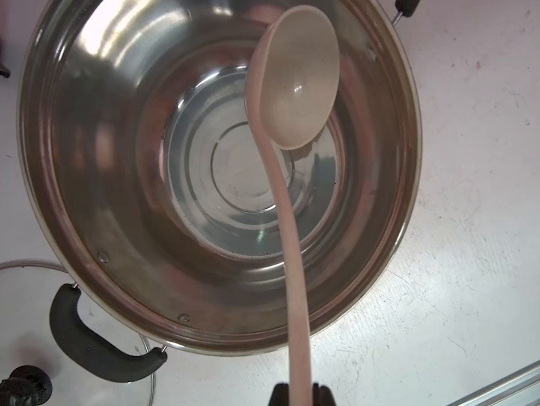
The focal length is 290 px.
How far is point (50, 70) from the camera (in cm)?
19.0
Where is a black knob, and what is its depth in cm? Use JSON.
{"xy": [25, 391], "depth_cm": 29.2}
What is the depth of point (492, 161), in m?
0.315
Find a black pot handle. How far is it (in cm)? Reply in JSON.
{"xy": [121, 368], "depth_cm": 20.5}
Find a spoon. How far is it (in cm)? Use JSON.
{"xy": [292, 76], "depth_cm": 22.4}
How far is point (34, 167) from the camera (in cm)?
19.2
